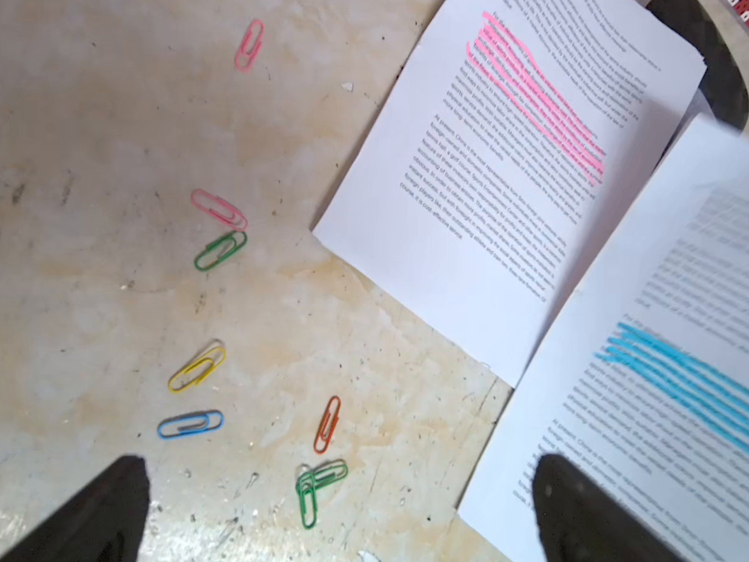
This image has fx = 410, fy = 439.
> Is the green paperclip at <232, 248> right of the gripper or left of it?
left
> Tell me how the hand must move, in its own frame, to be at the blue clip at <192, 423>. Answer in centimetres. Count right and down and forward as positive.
(-7, 7, 7)
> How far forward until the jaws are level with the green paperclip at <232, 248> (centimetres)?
12
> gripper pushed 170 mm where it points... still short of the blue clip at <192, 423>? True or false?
false
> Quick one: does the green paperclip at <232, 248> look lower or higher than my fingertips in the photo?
higher
